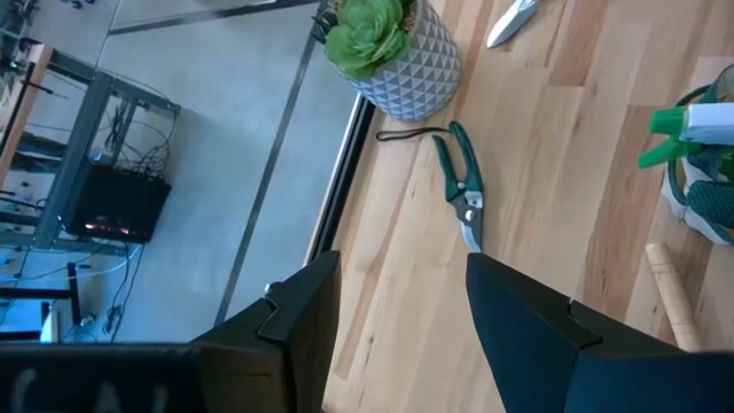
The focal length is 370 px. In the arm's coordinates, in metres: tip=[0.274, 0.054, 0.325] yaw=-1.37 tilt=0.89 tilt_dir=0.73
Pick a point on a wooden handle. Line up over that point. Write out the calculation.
Wooden handle: pixel (677, 303)
Where the gripper would land: (555, 334)
Offset right in the image ≈ 0.100 m
Offset up in the image ≈ 0.021 m
Image right, in the arm's axes = (cos(yaw), sin(yaw)) = (cos(-1.37), sin(-1.37)) = (0.199, -0.980)
Image up, in the arm's axes = (-sin(yaw), cos(yaw)) = (0.980, 0.199)
Move = offset right * image right + offset up * image up = 0.100 * (0.199, -0.980) + 0.021 * (0.980, 0.199) = (0.040, -0.094) m
Goal = tip + move = (0.274, 0.054) + (0.040, -0.094) = (0.314, -0.040) m
Distance to move = sqrt(0.040^2 + (-0.094)^2) = 0.102 m
Lined up to begin with (within 0.02 m)? 0.102 >= 0.02, so no
